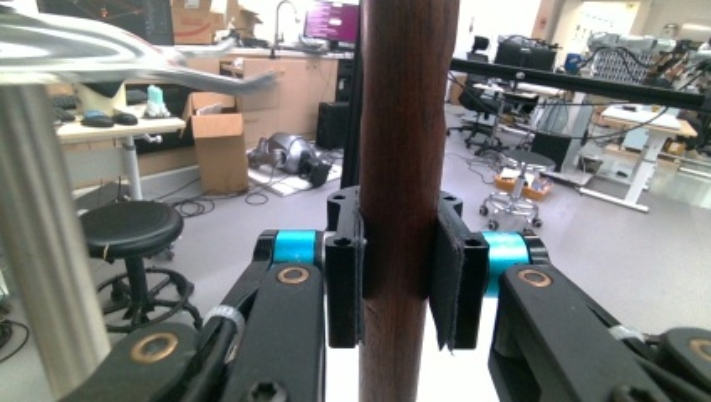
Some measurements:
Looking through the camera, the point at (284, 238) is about 0.09m away.
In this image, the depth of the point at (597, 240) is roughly 2.22m.
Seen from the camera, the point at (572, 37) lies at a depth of 4.77m.
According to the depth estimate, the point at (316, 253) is 0.08m from the camera.
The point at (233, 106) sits 2.44m from the camera.
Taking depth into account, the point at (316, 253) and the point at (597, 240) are 2.62m apart.
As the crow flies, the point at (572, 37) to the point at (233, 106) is 4.62m.
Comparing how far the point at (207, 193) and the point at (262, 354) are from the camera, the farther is the point at (207, 193).
